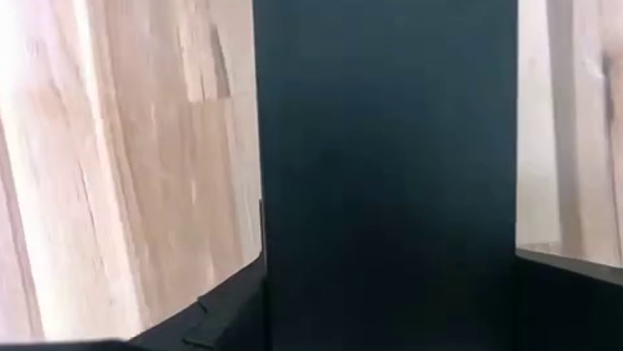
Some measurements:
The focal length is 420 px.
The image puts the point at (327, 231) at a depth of 82 mm.
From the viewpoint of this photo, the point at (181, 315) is 70 mm away.
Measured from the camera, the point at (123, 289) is 190 mm away.
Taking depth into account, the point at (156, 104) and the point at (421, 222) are 135 mm apart.
